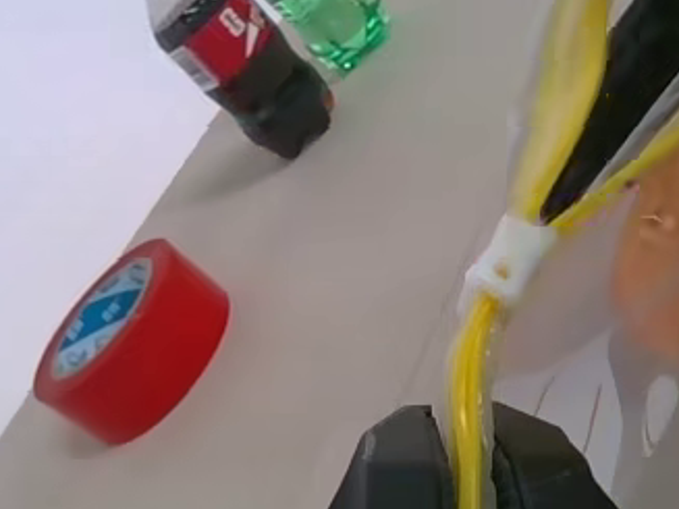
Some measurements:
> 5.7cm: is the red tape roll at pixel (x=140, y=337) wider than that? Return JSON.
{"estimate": true}
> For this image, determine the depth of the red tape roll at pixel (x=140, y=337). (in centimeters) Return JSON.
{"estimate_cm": 39.7}
